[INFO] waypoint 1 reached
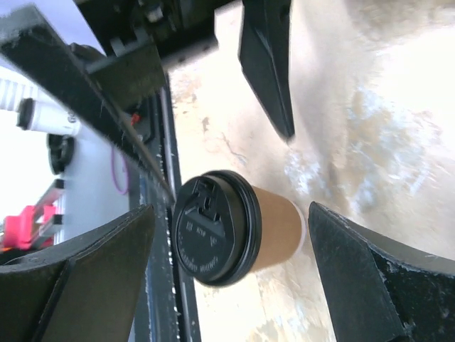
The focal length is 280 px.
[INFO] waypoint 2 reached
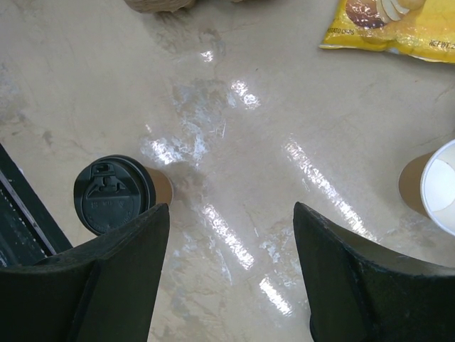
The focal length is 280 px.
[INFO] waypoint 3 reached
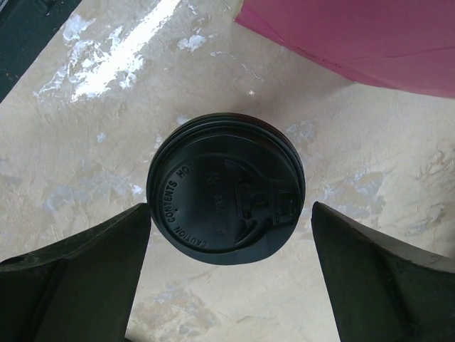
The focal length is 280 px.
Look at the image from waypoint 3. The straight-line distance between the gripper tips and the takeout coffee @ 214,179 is 1.9 cm.
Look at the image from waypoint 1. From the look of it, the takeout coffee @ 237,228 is 18.5 cm from the camera.
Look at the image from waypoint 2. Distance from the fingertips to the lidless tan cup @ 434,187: 27.4 cm.
